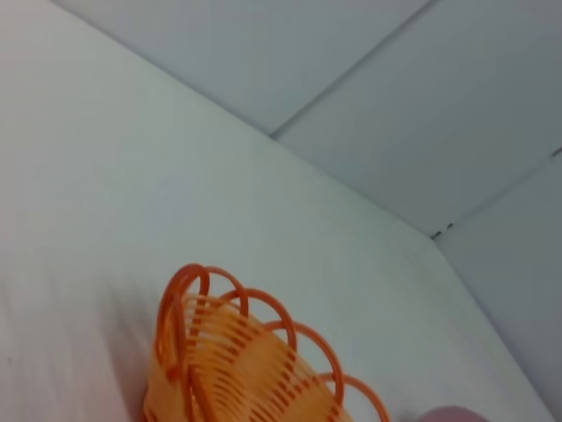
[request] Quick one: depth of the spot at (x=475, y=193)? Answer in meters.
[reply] About 0.842 meters from the camera.
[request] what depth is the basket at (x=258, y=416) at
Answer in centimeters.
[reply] The camera is 28.4 centimeters from the basket at (x=258, y=416).
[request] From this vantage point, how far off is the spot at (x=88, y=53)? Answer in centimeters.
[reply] Approximately 41.3 centimeters.
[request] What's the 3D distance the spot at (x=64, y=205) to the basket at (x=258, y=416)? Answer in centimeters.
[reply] approx 11.5 centimeters
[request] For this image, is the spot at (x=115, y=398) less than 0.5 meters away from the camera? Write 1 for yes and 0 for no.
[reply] 1
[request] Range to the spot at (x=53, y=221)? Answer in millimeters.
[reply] Looks like 280 millimeters.
